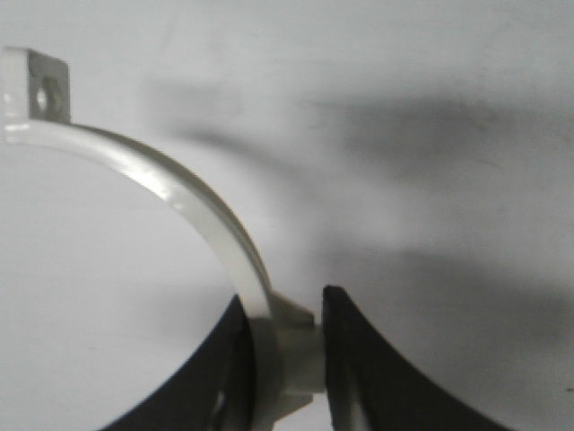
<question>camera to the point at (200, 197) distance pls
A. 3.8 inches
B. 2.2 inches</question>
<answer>A.</answer>
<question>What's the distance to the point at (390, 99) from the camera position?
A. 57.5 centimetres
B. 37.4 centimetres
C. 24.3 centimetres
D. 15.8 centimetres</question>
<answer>D.</answer>
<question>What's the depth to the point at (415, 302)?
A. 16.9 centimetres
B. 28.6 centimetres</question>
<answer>A.</answer>
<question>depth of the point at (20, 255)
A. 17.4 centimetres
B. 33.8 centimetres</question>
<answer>A.</answer>
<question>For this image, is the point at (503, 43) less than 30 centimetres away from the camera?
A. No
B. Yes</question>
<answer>B.</answer>
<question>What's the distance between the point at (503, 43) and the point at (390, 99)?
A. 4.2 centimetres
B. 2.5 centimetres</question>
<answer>A.</answer>
